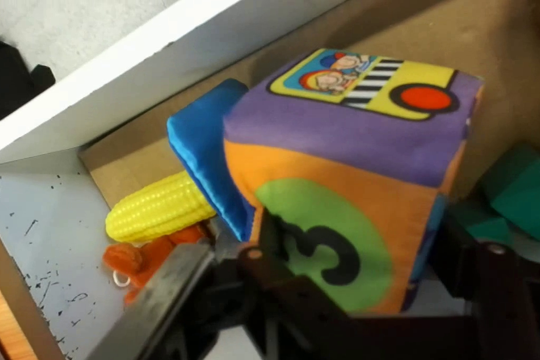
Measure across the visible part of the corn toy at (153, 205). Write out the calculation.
Actual size ≈ 3.2 cm
Edge pixels: (145, 186), (166, 234)
Size in pixels = √((166 - 145)² + (234 - 186)²) = 52 px
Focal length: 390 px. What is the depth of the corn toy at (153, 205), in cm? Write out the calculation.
Distance = focal length · actual size / size in pixels = 390 · 3.2 / 52 = 24.0 cm
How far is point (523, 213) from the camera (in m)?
0.176
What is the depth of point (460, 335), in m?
0.088
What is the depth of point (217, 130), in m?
0.171
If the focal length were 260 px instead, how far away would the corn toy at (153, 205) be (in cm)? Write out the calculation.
Distance = focal length · actual size / size in pixels = 260 · 3.2 / 52 = 16.0 cm
